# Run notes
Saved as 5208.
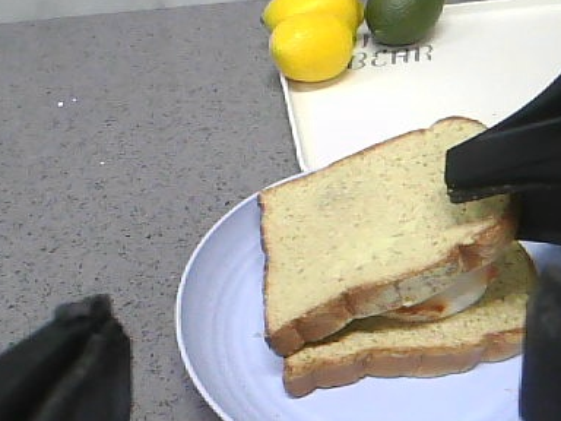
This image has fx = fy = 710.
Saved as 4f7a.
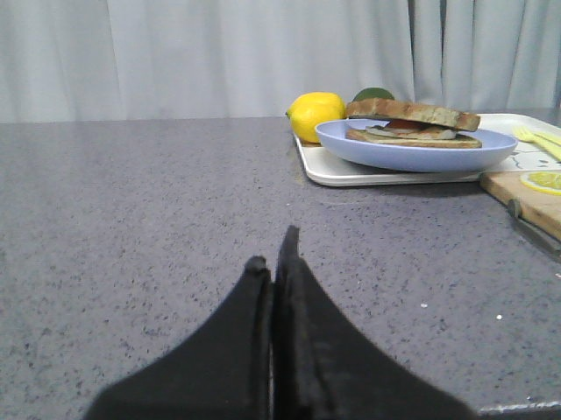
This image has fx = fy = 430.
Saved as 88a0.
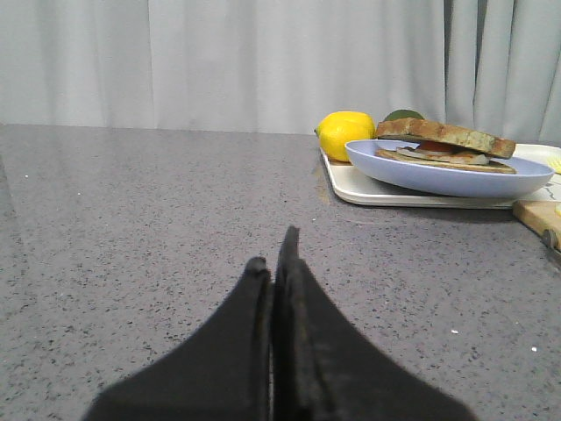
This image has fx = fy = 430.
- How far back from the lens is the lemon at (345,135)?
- 574 mm
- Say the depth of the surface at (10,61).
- 733 mm
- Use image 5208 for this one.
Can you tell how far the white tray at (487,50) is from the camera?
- 632 mm
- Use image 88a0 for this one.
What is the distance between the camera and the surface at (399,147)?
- 569 mm
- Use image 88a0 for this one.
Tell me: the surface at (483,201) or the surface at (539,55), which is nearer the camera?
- the surface at (483,201)
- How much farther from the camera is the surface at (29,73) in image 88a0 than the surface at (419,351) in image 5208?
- 391 mm
